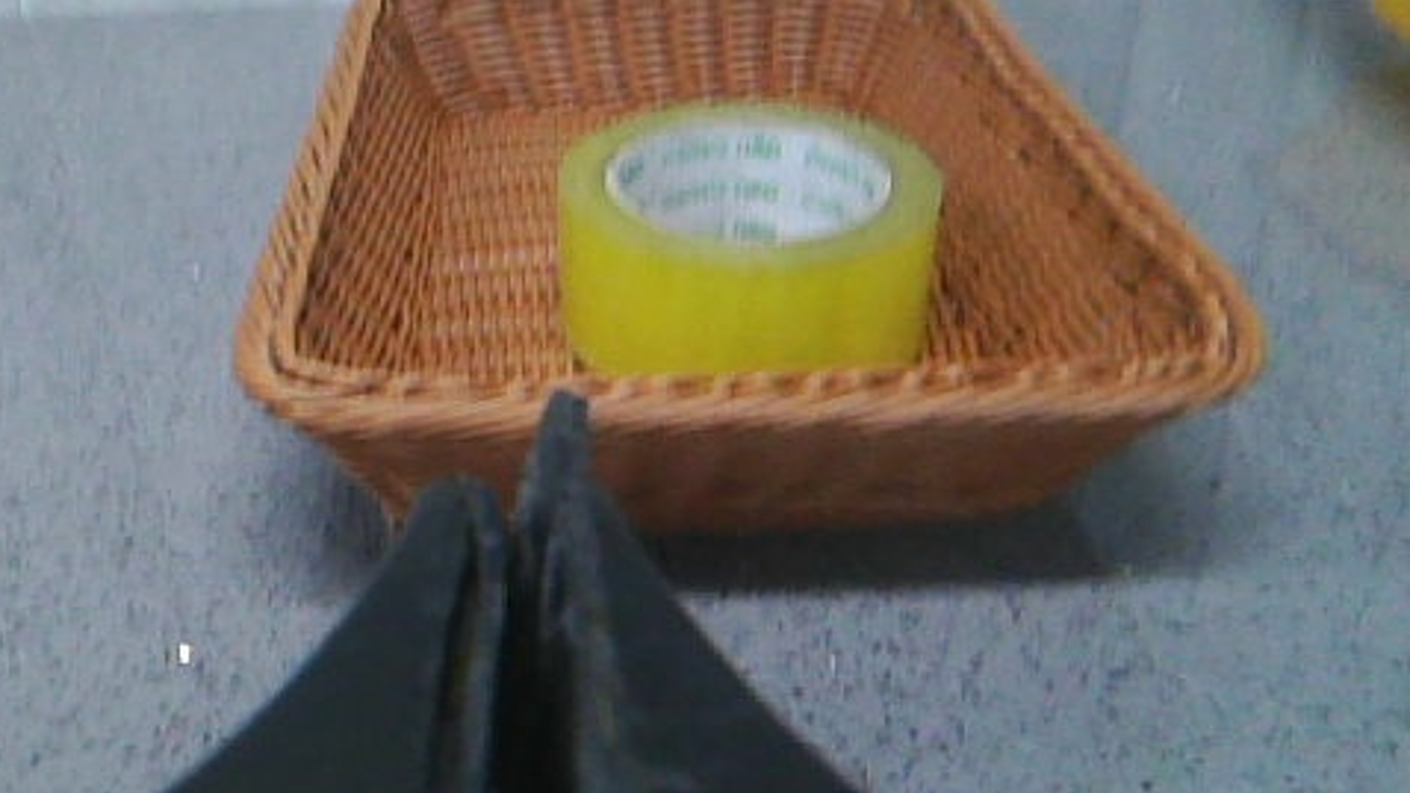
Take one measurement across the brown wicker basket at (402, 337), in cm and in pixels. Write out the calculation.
Physical size ~ 24.0 cm
Opposite edges: (262, 262), (1178, 220)
Apparent size = sqrt((1178 - 262)**2 + (262 - 220)**2) = 917 px
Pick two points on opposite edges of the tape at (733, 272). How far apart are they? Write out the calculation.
Physical size ~ 10.2 cm
Opposite edges: (561, 238), (933, 238)
Apparent size = 933 - 561 = 372 px
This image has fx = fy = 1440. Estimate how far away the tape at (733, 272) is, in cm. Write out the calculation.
Distance = focal length * physical size / apparent size = 1440 * 10.2 / 372 = 39.5 cm
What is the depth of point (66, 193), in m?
0.59
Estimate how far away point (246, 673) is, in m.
0.34
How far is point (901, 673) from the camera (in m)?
0.33
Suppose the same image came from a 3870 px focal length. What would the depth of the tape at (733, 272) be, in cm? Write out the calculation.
Distance = focal length * physical size / apparent size = 3870 * 10.2 / 372 = 106.1 cm
